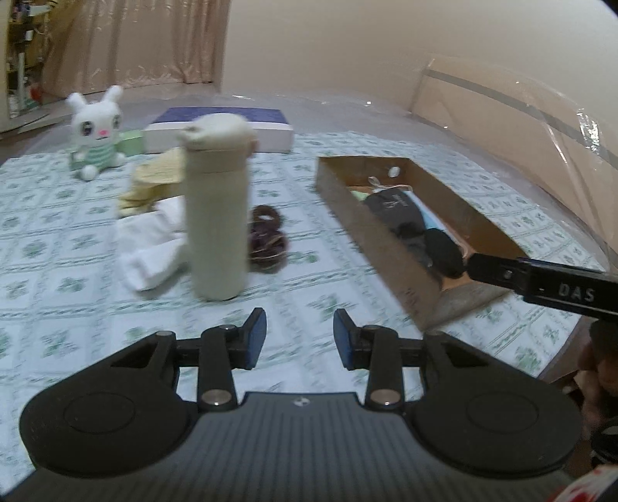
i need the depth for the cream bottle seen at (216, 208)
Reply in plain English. I'd estimate 23.6 centimetres.
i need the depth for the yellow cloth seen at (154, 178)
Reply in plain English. I'd estimate 34.4 centimetres.
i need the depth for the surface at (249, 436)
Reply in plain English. I'd estimate 4.8 centimetres.
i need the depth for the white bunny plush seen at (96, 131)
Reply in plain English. I'd estimate 42.4 centimetres.
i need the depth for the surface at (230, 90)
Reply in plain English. I'd estimate 126.9 centimetres.
